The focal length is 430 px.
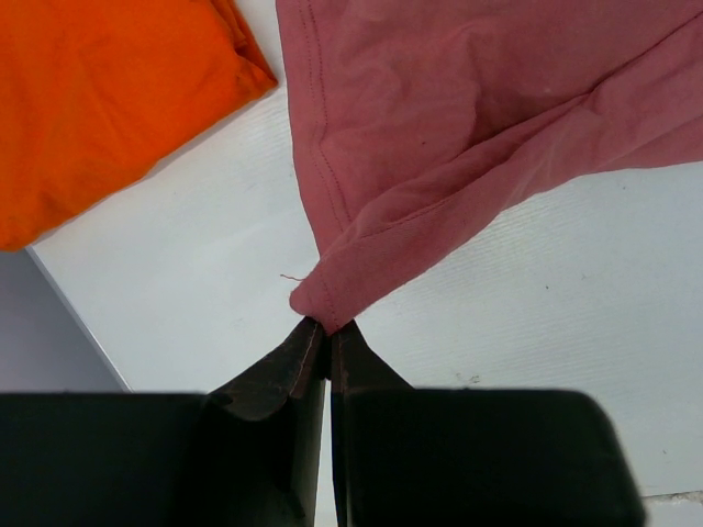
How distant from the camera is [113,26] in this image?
238 mm

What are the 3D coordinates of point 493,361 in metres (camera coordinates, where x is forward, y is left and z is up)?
(0.300, -0.102, -0.064)

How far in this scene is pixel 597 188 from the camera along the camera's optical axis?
0.242 m

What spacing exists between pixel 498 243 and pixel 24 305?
39.0 centimetres

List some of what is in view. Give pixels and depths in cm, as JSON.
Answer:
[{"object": "pinched cloth", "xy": [439, 143], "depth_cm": 22.5}]

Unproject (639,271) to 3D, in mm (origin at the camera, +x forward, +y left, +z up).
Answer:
(255, -176, -1)

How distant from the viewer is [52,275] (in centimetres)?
34.6

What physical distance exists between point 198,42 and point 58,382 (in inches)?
12.72

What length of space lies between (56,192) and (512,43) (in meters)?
0.288

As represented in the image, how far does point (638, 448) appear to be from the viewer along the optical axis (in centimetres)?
30.5

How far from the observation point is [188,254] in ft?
1.027

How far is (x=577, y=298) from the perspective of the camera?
0.270m

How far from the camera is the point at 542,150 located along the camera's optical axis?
211 mm

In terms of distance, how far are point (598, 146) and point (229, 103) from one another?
0.198m

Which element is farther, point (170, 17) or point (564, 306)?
point (564, 306)

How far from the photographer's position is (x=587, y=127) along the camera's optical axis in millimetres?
212

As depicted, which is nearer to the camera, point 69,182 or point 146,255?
point 69,182

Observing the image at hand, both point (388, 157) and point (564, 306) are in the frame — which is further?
point (564, 306)
